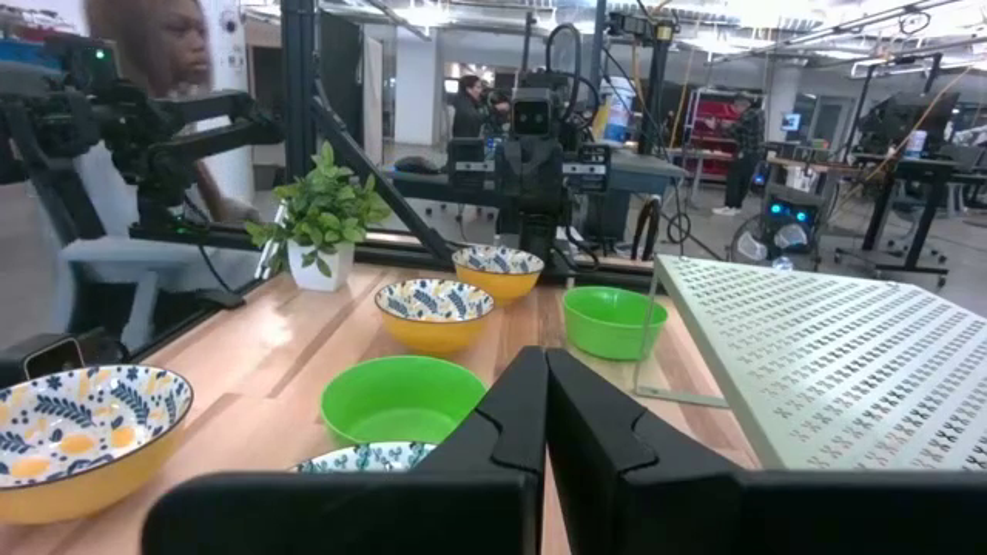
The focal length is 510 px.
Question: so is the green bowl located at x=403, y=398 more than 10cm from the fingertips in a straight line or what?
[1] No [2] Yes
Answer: 2

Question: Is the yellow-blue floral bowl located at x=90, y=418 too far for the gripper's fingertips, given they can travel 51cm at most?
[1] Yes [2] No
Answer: 2

